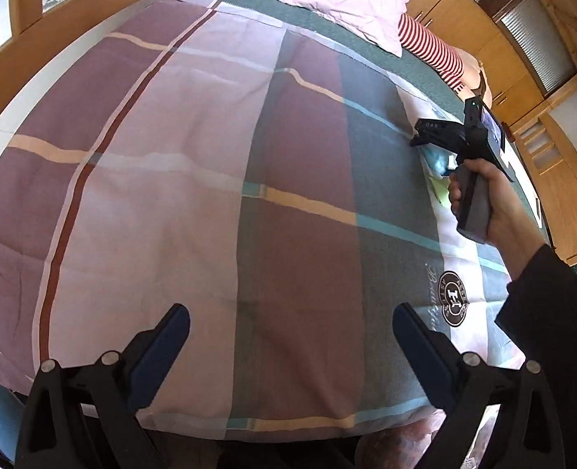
Q1. I want the one farther from the camera, the spot at (x=422, y=298) or the spot at (x=94, y=325).
A1. the spot at (x=422, y=298)

Q2. I want the one farther from the camera, the spot at (x=408, y=163) or the spot at (x=364, y=195).
A2. the spot at (x=408, y=163)

Q3. I want the one farther from the camera, the spot at (x=359, y=138) or the spot at (x=152, y=249).
A3. the spot at (x=359, y=138)

